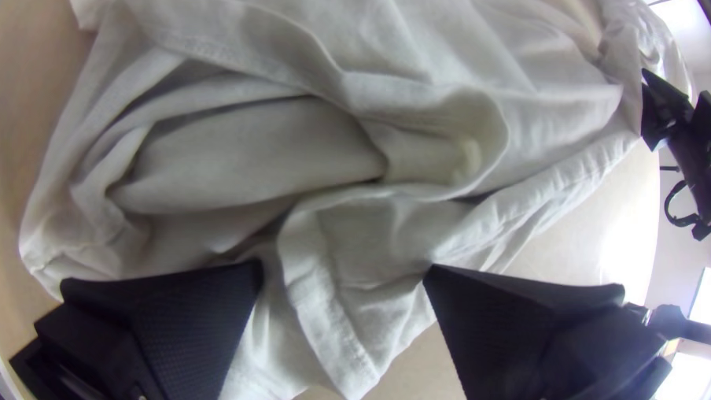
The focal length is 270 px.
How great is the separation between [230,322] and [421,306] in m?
0.082

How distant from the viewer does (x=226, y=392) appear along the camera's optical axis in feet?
0.312

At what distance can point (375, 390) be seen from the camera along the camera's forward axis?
0.454ft

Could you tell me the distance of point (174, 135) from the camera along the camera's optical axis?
0.080 meters

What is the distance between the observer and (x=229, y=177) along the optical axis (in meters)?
0.083

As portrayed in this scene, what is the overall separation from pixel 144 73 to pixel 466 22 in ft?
0.423

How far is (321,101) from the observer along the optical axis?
9.1 cm

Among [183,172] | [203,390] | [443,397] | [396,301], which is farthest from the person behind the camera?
[443,397]

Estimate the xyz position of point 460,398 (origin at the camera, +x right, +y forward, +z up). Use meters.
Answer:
(0.084, 0.158, -0.152)

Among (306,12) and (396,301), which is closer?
(306,12)

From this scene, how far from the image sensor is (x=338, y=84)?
0.243ft

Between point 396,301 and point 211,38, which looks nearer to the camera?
point 211,38

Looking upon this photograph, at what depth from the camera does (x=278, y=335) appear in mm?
107

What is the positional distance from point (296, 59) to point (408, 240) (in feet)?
0.238

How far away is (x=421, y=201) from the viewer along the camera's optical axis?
0.101 m

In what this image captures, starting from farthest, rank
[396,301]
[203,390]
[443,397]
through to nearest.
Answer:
[443,397] > [396,301] > [203,390]

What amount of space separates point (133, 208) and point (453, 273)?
0.116 metres

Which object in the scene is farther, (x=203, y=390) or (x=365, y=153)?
(x=365, y=153)

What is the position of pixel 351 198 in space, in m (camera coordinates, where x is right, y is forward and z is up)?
(-0.001, 0.097, 0.000)

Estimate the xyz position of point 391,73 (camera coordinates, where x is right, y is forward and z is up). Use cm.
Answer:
(1.1, 7.6, 3.9)

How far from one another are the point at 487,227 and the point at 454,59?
0.071 m

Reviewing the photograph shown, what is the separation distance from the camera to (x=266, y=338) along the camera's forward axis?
10.5 centimetres

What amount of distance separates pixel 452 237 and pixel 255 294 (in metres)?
0.079
